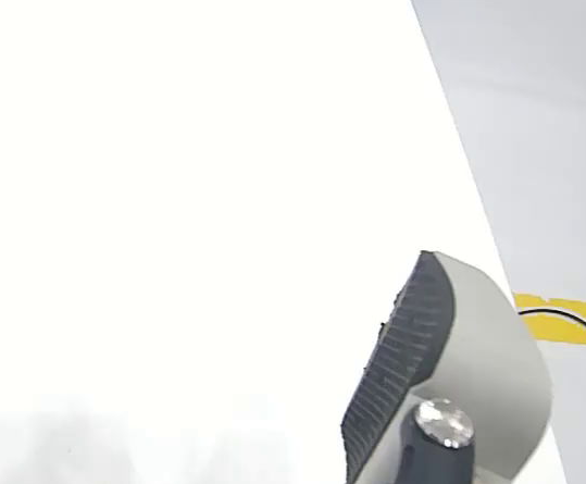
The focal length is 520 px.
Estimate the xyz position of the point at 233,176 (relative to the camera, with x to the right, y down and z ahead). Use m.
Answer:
(-0.031, -0.030, 0.263)

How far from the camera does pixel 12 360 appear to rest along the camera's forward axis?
18.2 cm

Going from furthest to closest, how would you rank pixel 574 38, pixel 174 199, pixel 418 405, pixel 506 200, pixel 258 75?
pixel 574 38, pixel 506 200, pixel 258 75, pixel 174 199, pixel 418 405

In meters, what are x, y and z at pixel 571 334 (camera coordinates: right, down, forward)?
(0.589, 0.205, 1.287)

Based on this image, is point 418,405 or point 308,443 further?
point 308,443

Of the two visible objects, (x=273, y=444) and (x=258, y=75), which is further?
(x=258, y=75)

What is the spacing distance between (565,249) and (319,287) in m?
1.250

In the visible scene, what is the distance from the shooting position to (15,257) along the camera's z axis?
203mm

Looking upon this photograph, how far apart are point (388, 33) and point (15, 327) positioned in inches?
11.98

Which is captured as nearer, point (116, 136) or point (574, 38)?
point (116, 136)

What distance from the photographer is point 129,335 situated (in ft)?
0.665

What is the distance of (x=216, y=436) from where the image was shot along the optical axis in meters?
0.194

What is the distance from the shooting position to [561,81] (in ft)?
5.594

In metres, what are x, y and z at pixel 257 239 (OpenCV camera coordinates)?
(-0.018, 0.001, 0.247)

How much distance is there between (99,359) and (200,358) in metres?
0.040

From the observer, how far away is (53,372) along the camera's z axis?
185 mm

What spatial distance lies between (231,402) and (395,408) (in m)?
0.124

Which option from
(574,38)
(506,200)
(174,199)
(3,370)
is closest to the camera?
(3,370)

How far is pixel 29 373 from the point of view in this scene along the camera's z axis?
18.2 centimetres

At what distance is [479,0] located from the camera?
1.831 m

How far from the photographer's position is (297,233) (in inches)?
10.11

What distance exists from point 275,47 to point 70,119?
0.140 meters

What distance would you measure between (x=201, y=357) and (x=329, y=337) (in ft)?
0.184
